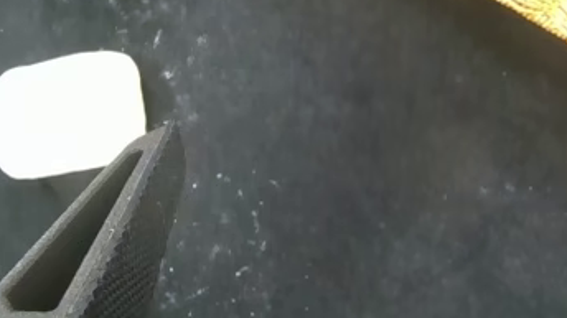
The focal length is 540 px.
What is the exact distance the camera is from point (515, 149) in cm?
25.7

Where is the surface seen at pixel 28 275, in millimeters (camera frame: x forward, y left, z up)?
(85, 39, -18)

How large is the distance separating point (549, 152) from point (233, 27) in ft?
0.59

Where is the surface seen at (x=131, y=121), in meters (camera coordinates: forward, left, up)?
(0.295, 0.080, 0.020)

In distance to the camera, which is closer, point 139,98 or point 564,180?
point 564,180

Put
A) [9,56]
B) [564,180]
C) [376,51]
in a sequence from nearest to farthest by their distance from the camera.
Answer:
[564,180], [376,51], [9,56]

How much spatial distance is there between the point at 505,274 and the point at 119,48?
24.5cm

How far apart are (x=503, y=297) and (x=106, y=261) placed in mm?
218

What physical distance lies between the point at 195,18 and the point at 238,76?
1.69 inches

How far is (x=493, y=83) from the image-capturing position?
0.863 ft

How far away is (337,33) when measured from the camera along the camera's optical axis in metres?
0.29

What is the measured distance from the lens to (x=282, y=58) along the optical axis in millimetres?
294

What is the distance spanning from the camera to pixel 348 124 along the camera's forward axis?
0.921 feet

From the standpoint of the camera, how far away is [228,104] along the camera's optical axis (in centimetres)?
30.0

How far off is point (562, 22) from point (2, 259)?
328mm

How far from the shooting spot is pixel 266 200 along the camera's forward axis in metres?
0.29

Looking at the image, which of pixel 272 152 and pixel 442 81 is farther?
pixel 272 152

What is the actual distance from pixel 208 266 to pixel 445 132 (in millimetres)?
144

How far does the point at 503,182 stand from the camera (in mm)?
257

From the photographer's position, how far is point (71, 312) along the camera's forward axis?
0.261 ft

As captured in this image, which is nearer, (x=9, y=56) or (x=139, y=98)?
(x=139, y=98)

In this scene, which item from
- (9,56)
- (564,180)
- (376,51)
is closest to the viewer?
(564,180)

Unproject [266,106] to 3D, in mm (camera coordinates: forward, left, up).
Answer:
(294, 8, 28)
